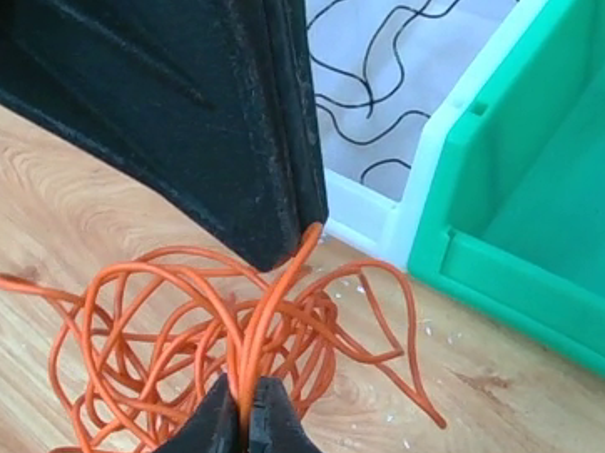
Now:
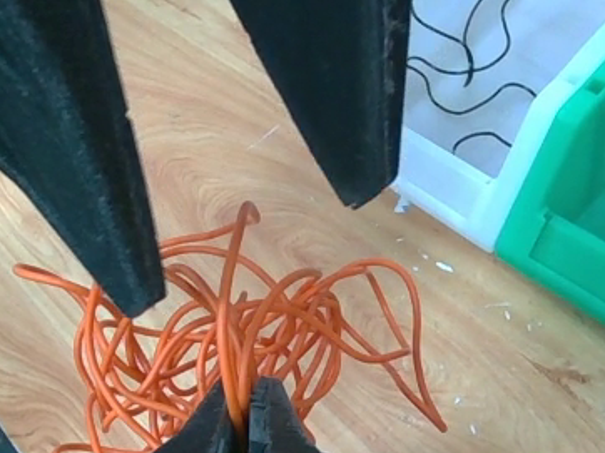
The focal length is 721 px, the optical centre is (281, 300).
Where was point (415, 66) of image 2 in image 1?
[320, 103]
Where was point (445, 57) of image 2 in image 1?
[346, 93]
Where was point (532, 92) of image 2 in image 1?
[428, 118]
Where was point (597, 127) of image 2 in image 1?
[486, 146]
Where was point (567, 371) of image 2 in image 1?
[489, 378]
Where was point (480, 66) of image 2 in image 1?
[379, 97]
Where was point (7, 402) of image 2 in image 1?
out of view
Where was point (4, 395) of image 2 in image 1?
out of view
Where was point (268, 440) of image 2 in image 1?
on the gripper
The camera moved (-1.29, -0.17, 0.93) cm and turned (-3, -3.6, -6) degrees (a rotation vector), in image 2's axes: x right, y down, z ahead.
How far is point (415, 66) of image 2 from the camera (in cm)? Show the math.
Match in image 1: (320, 103)
Lens distortion: small
Without the rotation = (320, 103) rotated by (3, 3.6, 6) degrees = (389, 68)
Parallax in x = 389 - 415 = -26 px
Pixels from centre = 389 - 281 = 108 px
Depth = (focal length * move right - pixels from centre * move ahead) / parallax = (721 * (-1.29) - 108 * 0.93) / (-26) = (-930.09 - 100.44) / (-26) = -1030.53 / (-26) = 39.6 cm
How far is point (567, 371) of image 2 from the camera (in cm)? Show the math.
Match in image 1: (489, 378)
Lens distortion: small
Without the rotation = (489, 378) rotated by (3, 3.6, 6) degrees = (530, 365)
Parallax in x = 530 - 567 = -37 px
Pixels from centre = 530 - 281 = 249 px
Depth = (focal length * move right - pixels from centre * move ahead) / parallax = (721 * (-1.29) - 249 * 0.93) / (-37) = (-930.09 - 231.57) / (-37) = -1161.66 / (-37) = 31.4 cm
